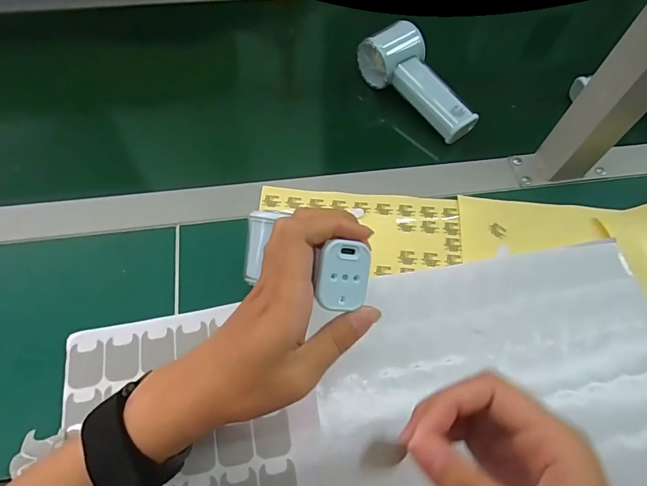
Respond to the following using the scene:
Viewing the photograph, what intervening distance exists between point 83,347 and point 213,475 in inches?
5.53

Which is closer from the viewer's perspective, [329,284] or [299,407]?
[329,284]

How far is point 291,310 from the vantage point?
21.4 cm

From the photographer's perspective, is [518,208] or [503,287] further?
[518,208]

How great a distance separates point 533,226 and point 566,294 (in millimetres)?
72

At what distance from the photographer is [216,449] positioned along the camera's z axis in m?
0.29

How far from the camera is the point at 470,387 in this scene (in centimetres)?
20.2

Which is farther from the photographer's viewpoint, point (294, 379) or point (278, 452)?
point (278, 452)

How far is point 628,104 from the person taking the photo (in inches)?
13.39

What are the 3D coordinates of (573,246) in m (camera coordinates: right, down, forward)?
(0.231, 0.004, 0.384)

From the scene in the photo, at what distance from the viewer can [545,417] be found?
0.609 ft

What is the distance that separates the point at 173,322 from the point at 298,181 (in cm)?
19.5

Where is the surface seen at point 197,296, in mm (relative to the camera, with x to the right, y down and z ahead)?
(-112, 47, 367)

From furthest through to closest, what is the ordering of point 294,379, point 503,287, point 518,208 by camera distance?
point 518,208 > point 503,287 > point 294,379

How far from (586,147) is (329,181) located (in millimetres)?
247

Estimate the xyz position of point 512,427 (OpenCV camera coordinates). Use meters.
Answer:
(0.087, 0.085, 0.191)

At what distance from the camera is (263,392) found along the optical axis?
0.22m

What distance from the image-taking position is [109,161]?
98.8 cm

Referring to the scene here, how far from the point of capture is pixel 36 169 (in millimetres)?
909

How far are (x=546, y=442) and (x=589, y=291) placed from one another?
22.8cm

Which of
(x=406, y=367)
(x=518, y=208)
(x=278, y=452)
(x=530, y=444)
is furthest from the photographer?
(x=518, y=208)

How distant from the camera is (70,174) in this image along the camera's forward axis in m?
0.96

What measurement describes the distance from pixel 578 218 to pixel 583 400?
0.18 metres
